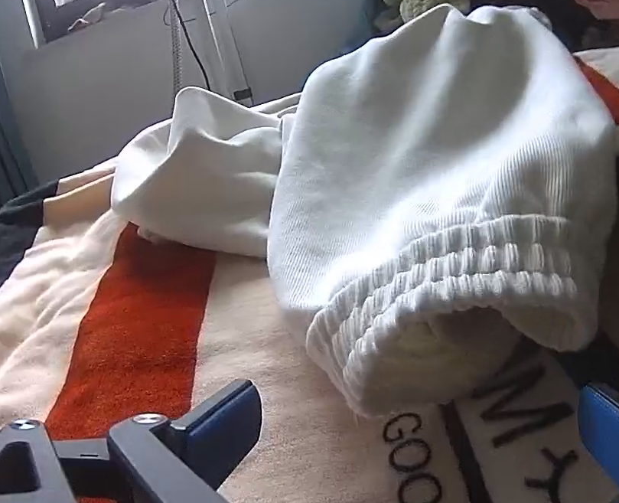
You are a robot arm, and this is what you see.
the point at x=139, y=386 z distance from camera	304 mm
viewer distance to the point at x=581, y=358	237 mm
closer to camera (the point at x=39, y=126 vs the point at x=150, y=262)	the point at x=150, y=262
